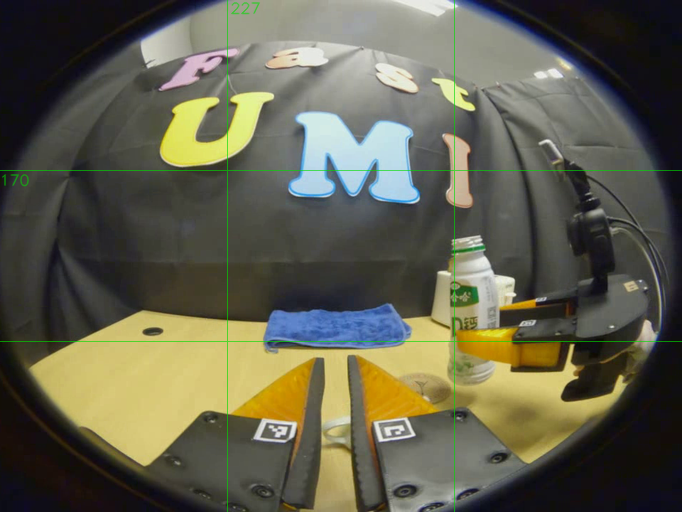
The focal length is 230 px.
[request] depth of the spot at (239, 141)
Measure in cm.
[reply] 52.0
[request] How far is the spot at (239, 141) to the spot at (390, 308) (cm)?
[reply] 70.6
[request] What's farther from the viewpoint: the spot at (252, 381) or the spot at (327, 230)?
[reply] spot at (327, 230)
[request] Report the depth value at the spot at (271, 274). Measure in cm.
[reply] 58.6
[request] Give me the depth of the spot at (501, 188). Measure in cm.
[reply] 71.8
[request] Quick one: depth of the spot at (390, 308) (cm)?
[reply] 63.1
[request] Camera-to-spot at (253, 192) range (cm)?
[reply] 56.3
